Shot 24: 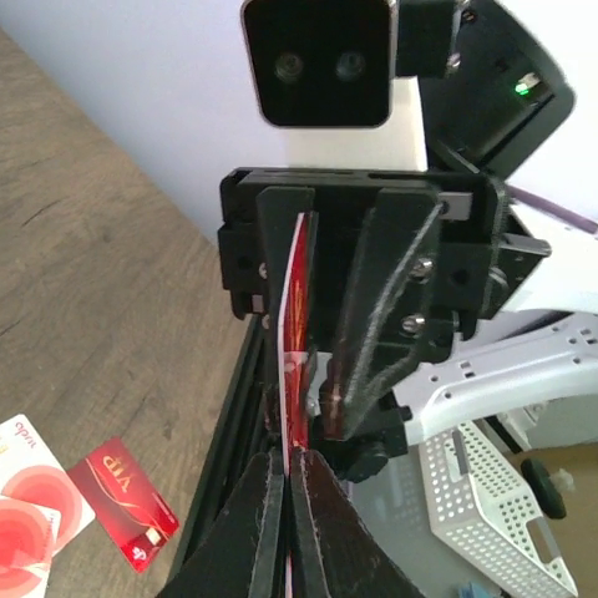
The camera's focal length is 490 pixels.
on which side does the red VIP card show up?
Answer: left
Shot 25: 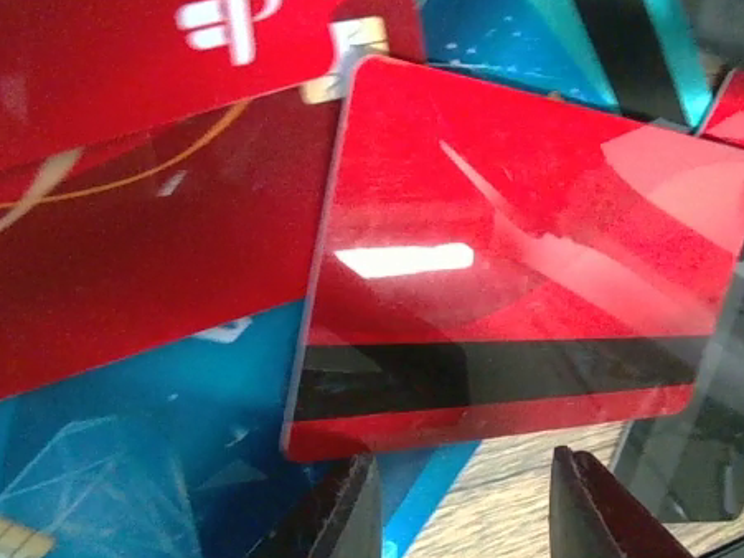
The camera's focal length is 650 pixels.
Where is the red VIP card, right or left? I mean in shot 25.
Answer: right
